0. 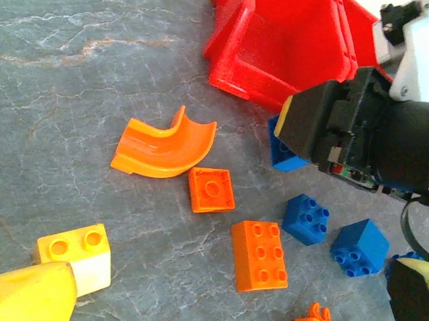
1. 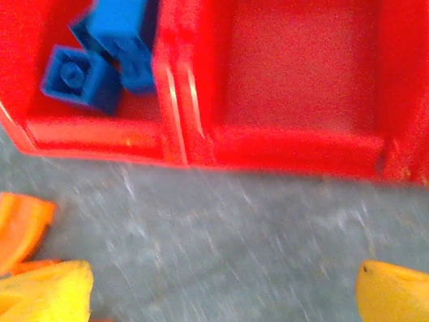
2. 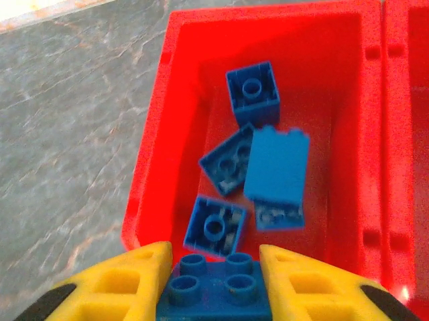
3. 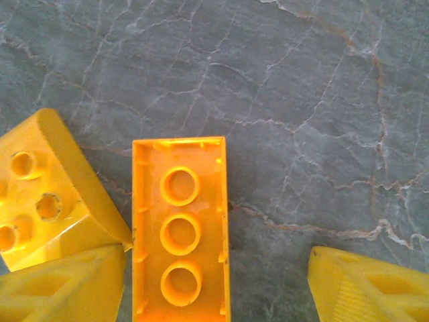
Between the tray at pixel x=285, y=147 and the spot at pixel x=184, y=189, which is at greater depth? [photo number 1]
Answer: spot at pixel x=184, y=189
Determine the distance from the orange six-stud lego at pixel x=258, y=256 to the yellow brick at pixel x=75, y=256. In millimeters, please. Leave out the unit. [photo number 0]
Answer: 118
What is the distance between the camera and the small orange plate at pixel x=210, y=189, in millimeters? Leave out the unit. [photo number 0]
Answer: 243
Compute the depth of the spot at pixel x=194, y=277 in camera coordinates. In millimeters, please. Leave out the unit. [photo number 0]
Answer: 216
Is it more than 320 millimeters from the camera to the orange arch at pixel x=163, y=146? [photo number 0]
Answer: No.
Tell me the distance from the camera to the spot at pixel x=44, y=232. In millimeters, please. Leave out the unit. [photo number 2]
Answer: 239
